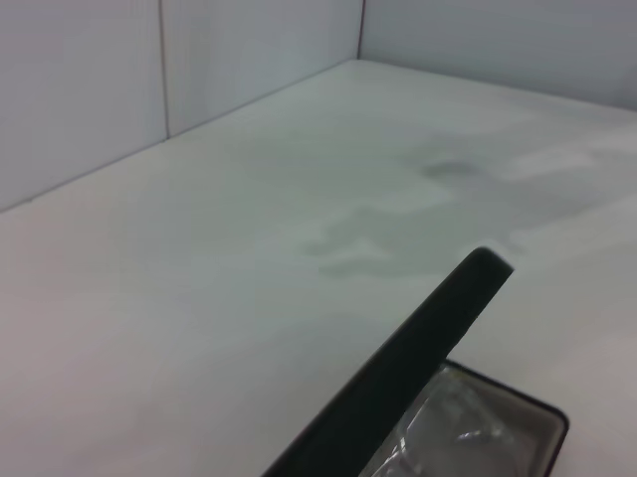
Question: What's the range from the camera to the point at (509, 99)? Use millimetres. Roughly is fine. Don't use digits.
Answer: Six hundred eighty-five millimetres

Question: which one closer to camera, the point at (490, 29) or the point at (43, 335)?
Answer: The point at (43, 335)

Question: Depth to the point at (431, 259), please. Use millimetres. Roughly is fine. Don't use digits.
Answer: Three hundred eighty millimetres

